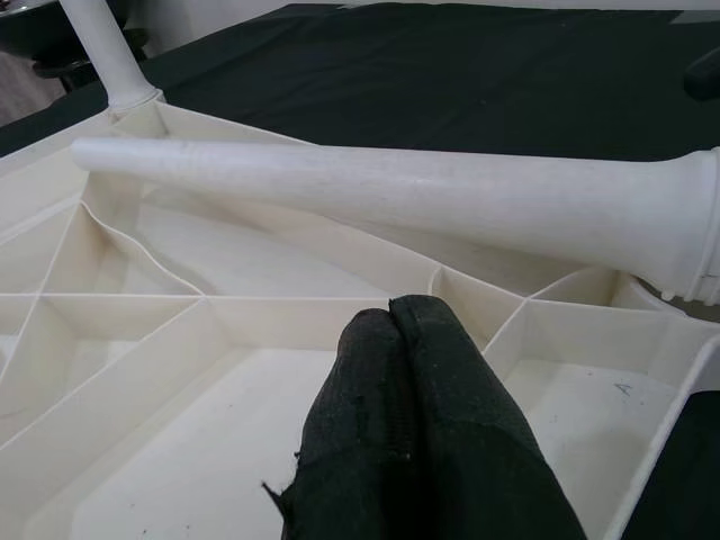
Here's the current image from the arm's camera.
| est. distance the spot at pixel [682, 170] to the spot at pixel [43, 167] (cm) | 43 |
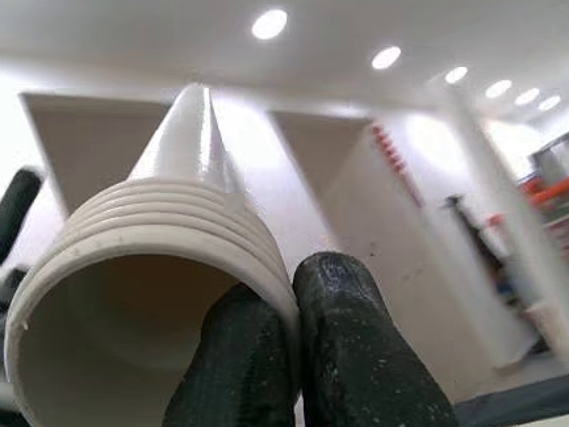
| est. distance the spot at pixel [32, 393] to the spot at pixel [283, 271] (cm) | 4 |
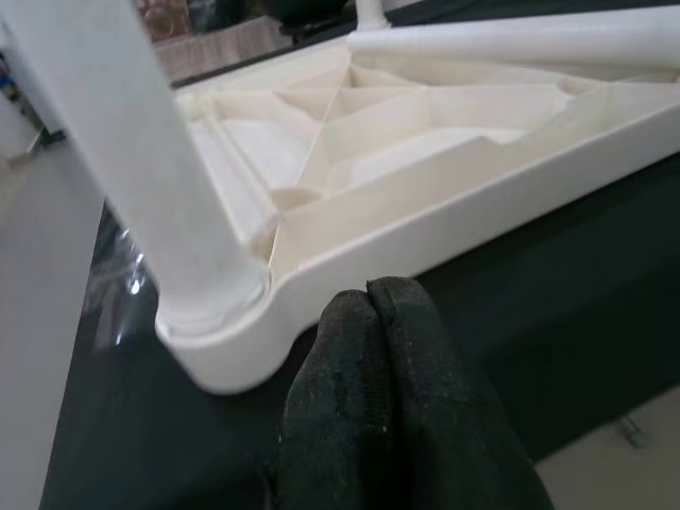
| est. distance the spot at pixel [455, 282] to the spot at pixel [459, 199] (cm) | 4 |
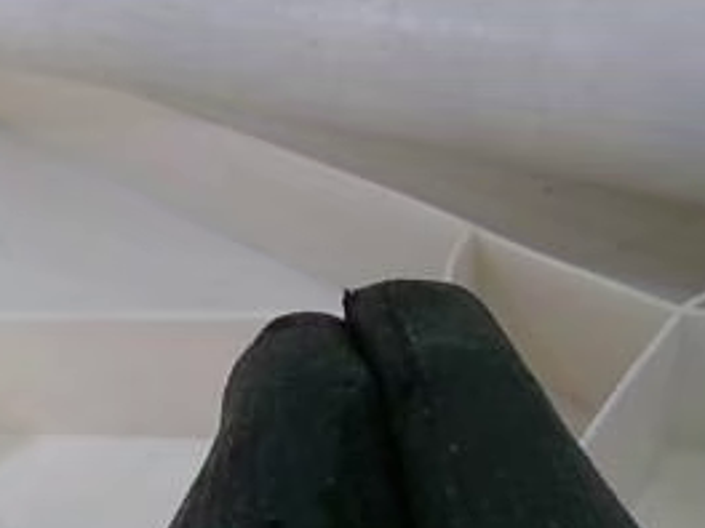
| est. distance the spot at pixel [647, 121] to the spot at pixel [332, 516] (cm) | 11 |
